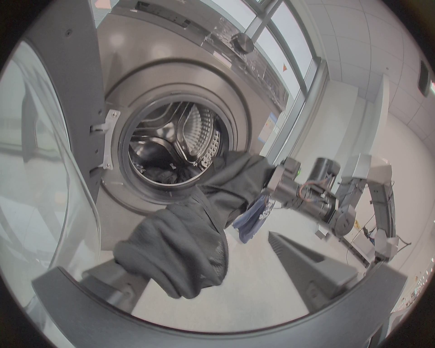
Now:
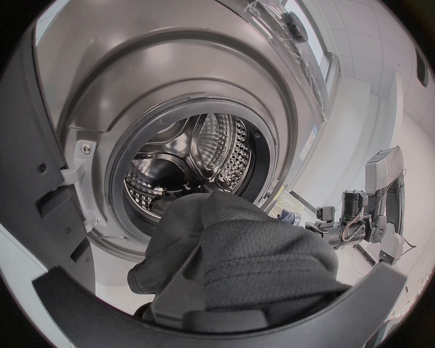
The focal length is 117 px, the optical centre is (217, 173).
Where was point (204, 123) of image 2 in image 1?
[189, 115]
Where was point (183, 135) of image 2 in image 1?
[171, 124]
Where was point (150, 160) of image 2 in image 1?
[144, 143]
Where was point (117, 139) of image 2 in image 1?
[131, 112]
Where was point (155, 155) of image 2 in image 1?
[149, 138]
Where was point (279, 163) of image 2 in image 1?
[240, 142]
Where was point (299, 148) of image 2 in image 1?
[257, 131]
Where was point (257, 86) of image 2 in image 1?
[212, 86]
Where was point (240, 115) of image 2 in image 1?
[200, 103]
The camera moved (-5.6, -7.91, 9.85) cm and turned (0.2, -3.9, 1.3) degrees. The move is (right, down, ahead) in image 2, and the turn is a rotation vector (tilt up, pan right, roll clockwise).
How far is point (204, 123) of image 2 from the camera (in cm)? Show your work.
In image 1: (189, 115)
Lens distortion: too large to triangulate
Depth ≈ 42.2 cm
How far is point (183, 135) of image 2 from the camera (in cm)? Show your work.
In image 1: (171, 124)
Lens distortion: too large to triangulate
Depth ≈ 39.5 cm
